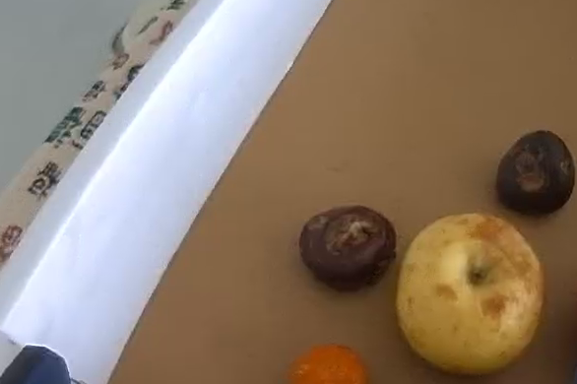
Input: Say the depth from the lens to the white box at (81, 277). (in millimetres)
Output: The depth is 225 mm.
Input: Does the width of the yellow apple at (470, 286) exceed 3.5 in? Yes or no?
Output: No
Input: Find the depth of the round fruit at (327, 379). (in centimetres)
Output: Its depth is about 24.1 cm.
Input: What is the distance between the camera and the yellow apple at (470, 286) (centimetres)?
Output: 23.2 cm.
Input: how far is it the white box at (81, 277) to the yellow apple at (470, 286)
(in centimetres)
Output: Around 15.3 cm, point to point.
